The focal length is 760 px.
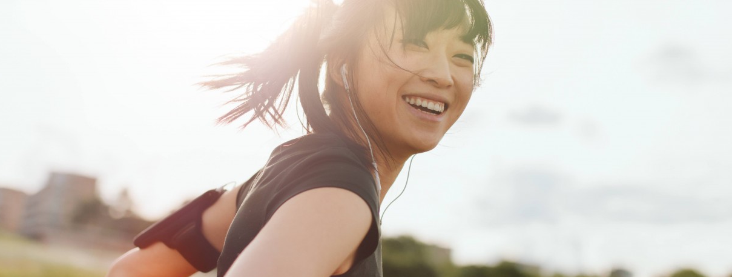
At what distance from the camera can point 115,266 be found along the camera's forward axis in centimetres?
154

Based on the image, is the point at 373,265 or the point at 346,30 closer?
the point at 373,265

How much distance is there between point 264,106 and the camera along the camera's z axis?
53.7 inches

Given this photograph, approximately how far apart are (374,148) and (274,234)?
43cm

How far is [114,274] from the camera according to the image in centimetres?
153

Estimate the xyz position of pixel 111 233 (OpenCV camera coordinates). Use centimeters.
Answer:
(-2168, 803, 6367)

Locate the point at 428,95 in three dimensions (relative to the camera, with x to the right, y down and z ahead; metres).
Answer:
(0.10, -0.07, 1.25)

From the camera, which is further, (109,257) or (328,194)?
(109,257)

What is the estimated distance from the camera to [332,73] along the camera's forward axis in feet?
4.30

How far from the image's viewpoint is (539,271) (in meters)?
59.9

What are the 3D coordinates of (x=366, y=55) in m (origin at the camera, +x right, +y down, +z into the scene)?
(0.00, -0.14, 1.27)

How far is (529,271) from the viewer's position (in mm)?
58858

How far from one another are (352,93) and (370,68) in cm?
5

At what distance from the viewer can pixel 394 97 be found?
1233mm

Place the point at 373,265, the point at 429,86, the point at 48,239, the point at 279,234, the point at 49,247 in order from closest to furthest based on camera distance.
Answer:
the point at 279,234
the point at 373,265
the point at 429,86
the point at 49,247
the point at 48,239

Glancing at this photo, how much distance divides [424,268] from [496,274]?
7028mm

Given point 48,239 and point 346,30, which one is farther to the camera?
point 48,239

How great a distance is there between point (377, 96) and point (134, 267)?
656mm

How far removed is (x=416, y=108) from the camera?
4.11 feet

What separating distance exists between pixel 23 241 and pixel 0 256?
1120 cm

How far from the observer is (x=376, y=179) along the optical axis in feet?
3.44

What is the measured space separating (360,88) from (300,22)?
0.64ft

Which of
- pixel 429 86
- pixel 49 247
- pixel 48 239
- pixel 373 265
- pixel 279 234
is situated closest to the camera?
pixel 279 234
